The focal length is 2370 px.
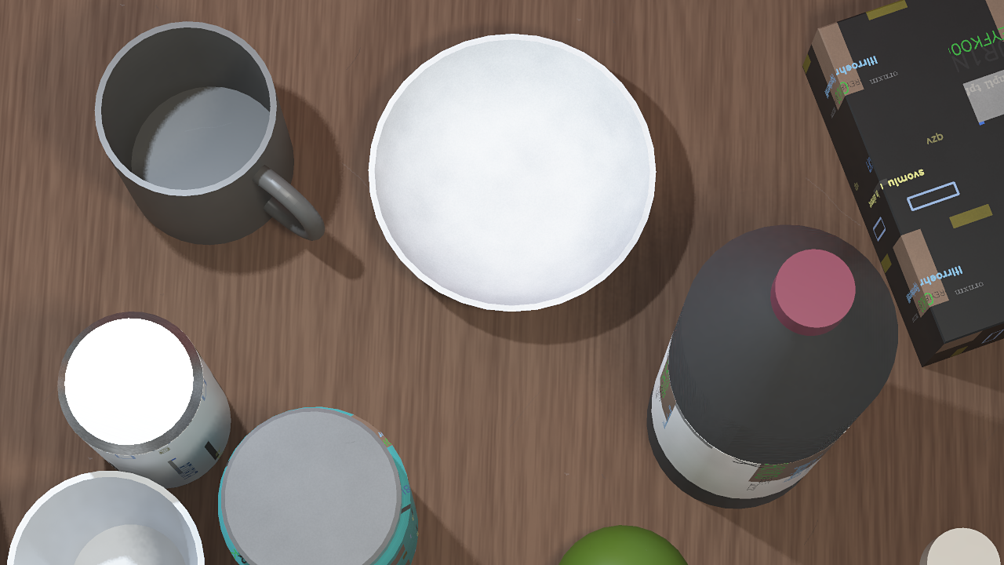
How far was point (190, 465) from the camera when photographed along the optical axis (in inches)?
44.87

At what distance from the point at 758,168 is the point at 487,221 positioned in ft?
0.467

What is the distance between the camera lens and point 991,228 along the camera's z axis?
114.6cm

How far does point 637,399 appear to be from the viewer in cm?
119.1

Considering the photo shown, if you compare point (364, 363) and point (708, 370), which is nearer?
point (708, 370)

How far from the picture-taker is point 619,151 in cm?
119.8

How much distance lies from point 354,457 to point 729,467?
0.167 meters

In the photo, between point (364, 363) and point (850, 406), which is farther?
point (364, 363)

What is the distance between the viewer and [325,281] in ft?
3.951

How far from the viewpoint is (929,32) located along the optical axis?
116.7 cm

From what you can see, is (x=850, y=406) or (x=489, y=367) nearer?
(x=850, y=406)

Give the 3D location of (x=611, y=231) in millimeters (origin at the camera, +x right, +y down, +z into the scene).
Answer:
(55, -26, 1190)

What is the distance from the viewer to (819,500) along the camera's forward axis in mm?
1180

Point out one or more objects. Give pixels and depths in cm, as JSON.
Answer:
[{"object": "mug", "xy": [200, 136], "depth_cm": 121.7}, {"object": "can", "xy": [144, 399], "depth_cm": 106.7}]

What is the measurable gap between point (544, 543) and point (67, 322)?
0.872 feet

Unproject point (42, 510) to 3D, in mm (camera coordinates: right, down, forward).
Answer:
(-215, 106, 1108)

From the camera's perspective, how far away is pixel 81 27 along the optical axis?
1.233m

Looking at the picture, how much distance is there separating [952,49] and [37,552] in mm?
505
